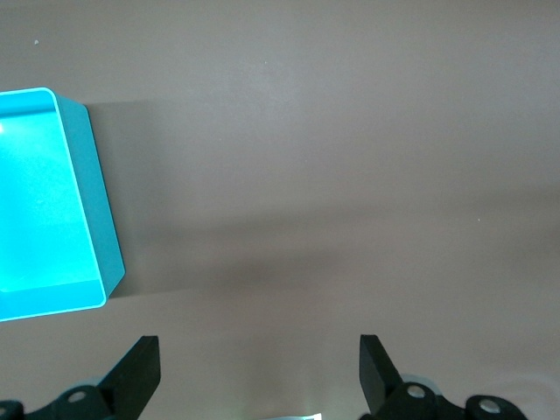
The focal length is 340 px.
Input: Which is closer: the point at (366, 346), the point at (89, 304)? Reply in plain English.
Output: The nearer to the camera, of the point at (366, 346) and the point at (89, 304), is the point at (366, 346).
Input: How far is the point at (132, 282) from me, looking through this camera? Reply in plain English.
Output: The camera is separated from the point at (132, 282) by 60.6 centimetres.
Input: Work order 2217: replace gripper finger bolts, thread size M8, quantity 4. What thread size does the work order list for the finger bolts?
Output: The work order lists a thread size of M8.
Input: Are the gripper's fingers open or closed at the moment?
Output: The gripper is open, with a wide gap between its two fingers.
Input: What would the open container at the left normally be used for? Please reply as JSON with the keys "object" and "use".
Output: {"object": "open container", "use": "holding or sorting items"}
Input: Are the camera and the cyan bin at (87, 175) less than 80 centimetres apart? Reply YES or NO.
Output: YES
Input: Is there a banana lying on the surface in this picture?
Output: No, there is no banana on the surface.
